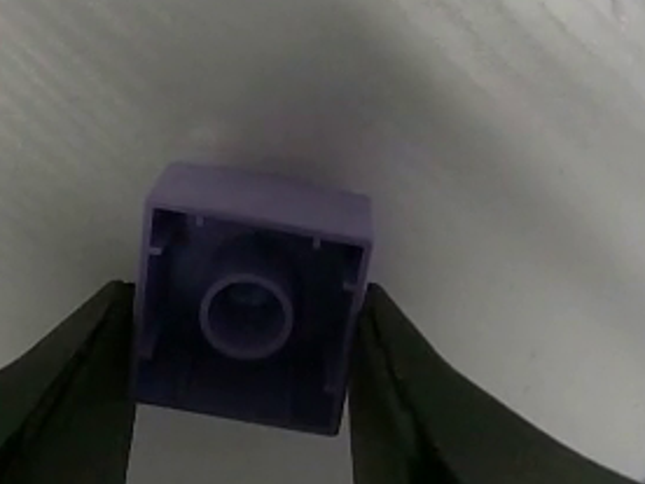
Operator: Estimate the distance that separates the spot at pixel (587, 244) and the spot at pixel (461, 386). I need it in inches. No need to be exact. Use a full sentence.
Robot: A string stretched from the spot at pixel (587, 244) to the spot at pixel (461, 386) would measure 2 inches.
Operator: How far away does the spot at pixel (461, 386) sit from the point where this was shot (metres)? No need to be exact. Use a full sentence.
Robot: The z-distance from the camera to the spot at pixel (461, 386) is 0.10 metres.
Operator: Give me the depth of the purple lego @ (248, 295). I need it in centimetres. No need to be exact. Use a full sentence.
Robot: The purple lego @ (248, 295) is at a depth of 14 centimetres.
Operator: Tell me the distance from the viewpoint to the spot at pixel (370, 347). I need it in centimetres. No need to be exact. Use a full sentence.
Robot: Relative to the camera, the spot at pixel (370, 347) sits at a depth of 12 centimetres.
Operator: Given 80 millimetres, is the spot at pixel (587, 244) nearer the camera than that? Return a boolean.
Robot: false
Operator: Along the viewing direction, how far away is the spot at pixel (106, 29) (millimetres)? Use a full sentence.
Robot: The distance from the camera to the spot at pixel (106, 29) is 139 millimetres.
